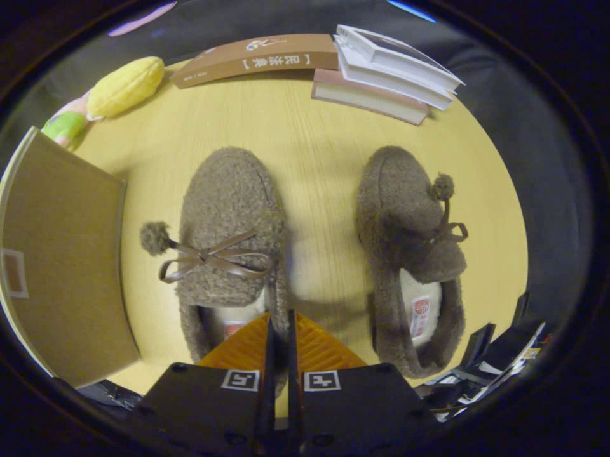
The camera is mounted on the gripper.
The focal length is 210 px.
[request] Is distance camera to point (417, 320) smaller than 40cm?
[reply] yes
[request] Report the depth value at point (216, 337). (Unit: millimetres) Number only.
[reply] 131
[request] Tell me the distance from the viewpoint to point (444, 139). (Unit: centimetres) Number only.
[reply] 25
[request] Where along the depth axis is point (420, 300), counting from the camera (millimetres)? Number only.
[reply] 149
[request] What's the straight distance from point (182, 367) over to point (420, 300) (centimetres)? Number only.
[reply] 18
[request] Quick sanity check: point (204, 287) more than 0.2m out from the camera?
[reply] no
